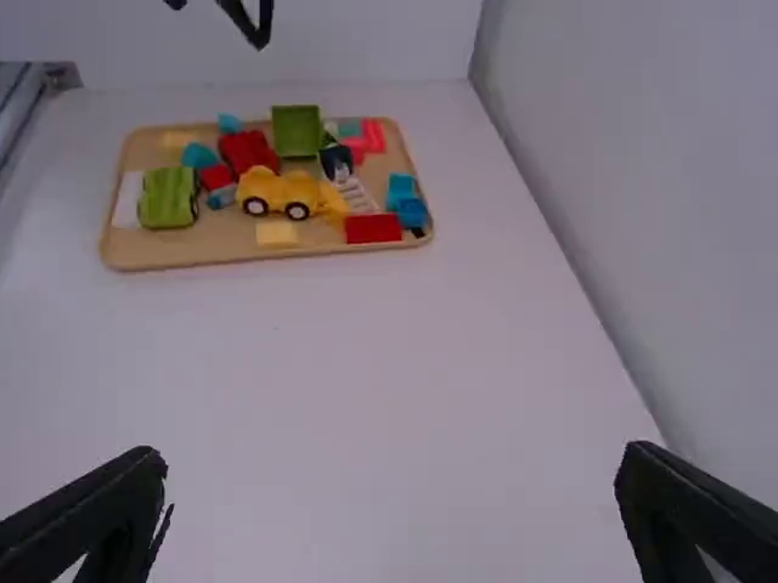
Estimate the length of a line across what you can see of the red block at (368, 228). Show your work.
True size: about 6.4 cm
Edge pixels: (346, 230), (400, 226)
Size in the image = sqrt((400 - 346)^2 + (230 - 226)^2) = 54 px
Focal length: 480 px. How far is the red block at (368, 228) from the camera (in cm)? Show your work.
Depth = focal length * true size / size in the image = 480 * 6.4 / 54 = 56.9 cm
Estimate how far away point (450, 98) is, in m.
0.80
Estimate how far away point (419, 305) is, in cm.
51.6
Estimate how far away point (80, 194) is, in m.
0.58
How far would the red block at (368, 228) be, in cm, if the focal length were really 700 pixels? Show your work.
Depth = focal length * true size / size in the image = 700 * 6.4 / 54 = 83.0 cm
